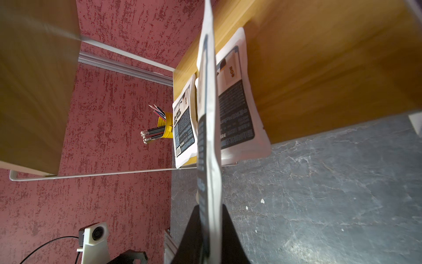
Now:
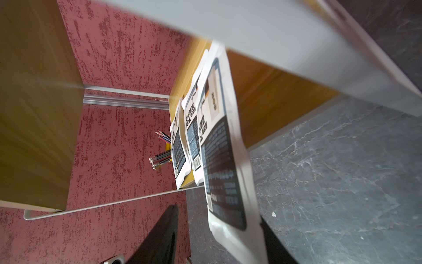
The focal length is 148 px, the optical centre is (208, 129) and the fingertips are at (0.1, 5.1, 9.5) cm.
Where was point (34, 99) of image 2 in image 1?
[39, 44]
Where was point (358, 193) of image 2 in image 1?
[347, 192]
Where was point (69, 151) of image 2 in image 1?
[64, 111]
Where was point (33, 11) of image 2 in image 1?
out of view
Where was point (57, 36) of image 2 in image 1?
out of view
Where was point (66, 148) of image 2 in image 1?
[61, 108]
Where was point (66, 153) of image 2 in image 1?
[62, 114]
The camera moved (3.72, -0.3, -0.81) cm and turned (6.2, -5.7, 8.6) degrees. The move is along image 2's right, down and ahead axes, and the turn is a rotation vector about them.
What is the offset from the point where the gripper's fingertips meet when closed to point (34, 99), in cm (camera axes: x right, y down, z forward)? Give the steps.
In image 1: (39, 44)
Lens distortion: small
Corrected for the turn = (39, 44) rotated by (-6.2, 5.7, -8.6) degrees = (68, 92)
Shift in x = 68 - 34 = 34 px
Pixels from centre = 68 - 208 = -140 px
Depth = (focal length · move right - pixels from centre · move ahead) / shift = (148 · 3.72 - (-140) · (-0.81)) / 34 = (550.56 - 113.4) / 34 = 437.16 / 34 = 12.9 cm
Right of the camera ≈ -15.2 cm
Down from the camera ≈ -2.4 cm
From the fingertips = (right, down, depth) - fingertips = (-15.2, -2.4, 12.9) - (0.1, 5.1, 9.5) = (-15.3, -7.5, 3.4) cm
Is that point where the fingertips would close? no
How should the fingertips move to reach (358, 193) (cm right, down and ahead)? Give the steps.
In image 1: (347, 192)
Lens distortion: small
Corrected for the turn = (347, 192) rotated by (-6.2, 5.7, -8.6) degrees = (397, 194)
Shift in x = 397 - 358 = 39 px
Pixels from centre = 397 - 208 = 189 px
Depth = (focal length · move right - pixels from centre · move ahead) / shift = (148 · 3.72 - 189 · (-0.81)) / 39 = (550.56 - (-153.09)) / 39 = 703.65 / 39 = 18.0 cm
Right of the camera ≈ 18.3 cm
Down from the camera ≈ 7.4 cm
From the fingertips = (right, down, depth) - fingertips = (18.3, 7.4, 18.0) - (0.1, 5.1, 9.5) = (18.2, 2.3, 8.5) cm
Is that point where the fingertips would close? no
